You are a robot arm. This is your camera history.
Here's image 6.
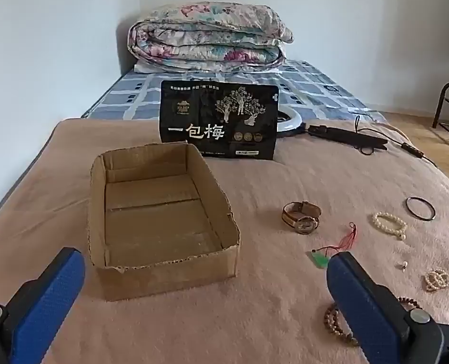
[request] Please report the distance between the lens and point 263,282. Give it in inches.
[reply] 13.6
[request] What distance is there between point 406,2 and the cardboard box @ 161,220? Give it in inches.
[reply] 85.9
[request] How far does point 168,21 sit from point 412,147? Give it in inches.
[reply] 40.8
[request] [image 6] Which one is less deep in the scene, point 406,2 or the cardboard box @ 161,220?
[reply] cardboard box @ 161,220
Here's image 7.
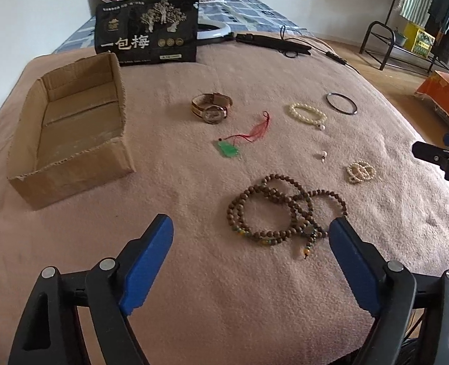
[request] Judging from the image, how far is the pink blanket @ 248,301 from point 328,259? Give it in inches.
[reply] 3.8
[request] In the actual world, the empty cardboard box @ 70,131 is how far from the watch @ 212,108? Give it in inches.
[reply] 9.0
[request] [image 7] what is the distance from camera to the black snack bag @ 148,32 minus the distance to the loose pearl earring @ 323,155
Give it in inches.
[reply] 3.2
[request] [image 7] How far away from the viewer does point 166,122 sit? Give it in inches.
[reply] 12.6
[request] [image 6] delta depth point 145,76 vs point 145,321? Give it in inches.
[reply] 35.0
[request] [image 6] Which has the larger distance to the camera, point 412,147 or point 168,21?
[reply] point 168,21
